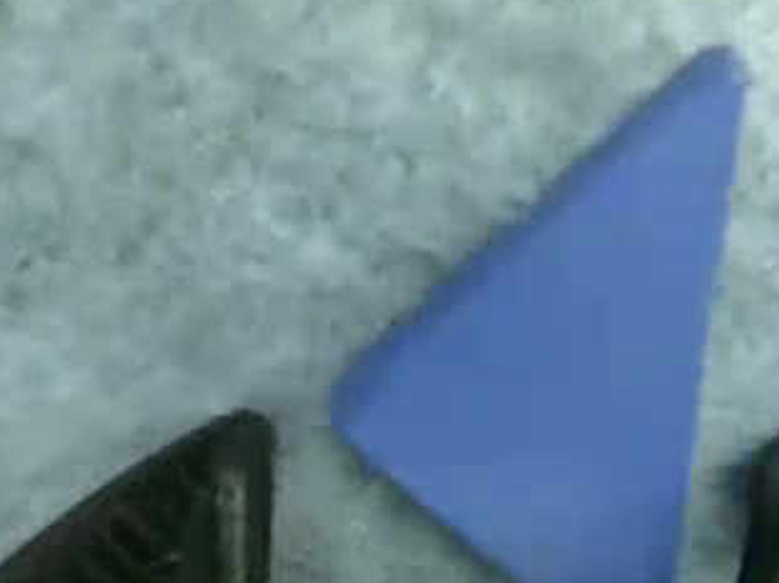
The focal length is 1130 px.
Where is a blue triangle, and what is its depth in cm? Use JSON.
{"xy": [527, 406], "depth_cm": 10.7}
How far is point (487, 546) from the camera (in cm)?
11.3
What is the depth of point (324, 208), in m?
0.107
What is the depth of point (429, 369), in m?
0.106
